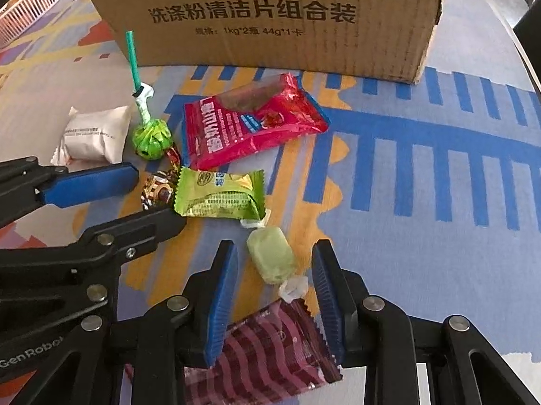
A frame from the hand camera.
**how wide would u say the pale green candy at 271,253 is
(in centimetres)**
1.7 centimetres

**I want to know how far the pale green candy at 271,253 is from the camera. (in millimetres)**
124 millimetres

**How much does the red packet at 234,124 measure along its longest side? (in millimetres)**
78 millimetres

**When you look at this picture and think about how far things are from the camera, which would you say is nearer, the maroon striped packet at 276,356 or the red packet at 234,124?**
The maroon striped packet

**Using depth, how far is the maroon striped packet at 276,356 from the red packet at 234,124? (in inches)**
4.6 inches

